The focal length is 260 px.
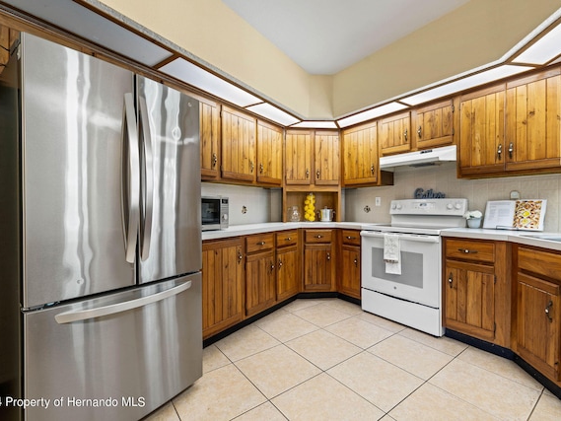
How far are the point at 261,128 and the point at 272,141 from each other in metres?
0.23

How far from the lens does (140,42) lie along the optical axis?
1761mm

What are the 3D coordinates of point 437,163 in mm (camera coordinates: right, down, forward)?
(1693, -511, 2799)

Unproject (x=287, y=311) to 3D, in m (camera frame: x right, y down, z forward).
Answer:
(0.08, 1.16, 3.00)

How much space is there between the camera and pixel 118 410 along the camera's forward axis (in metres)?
1.28

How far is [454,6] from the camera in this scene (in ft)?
7.24

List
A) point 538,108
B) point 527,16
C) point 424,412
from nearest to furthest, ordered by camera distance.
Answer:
point 424,412, point 527,16, point 538,108

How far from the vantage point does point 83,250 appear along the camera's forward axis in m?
1.17

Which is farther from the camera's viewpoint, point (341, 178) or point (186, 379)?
point (341, 178)

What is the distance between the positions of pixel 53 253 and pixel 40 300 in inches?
7.4

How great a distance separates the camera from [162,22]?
175 cm

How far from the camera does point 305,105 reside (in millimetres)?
3251

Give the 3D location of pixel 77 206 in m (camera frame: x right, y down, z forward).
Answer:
(-0.90, -0.02, 1.15)

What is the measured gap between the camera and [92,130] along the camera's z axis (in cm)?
121

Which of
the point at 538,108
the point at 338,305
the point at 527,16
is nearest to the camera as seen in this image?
the point at 527,16

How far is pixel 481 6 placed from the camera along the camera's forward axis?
207cm

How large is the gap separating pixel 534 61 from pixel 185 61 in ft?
8.90

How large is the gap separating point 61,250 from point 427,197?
323cm

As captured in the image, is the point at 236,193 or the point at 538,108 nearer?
the point at 538,108

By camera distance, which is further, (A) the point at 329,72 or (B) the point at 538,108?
(A) the point at 329,72

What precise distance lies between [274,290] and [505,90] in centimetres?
290

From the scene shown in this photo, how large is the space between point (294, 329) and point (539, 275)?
76.1 inches

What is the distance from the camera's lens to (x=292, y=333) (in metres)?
2.45
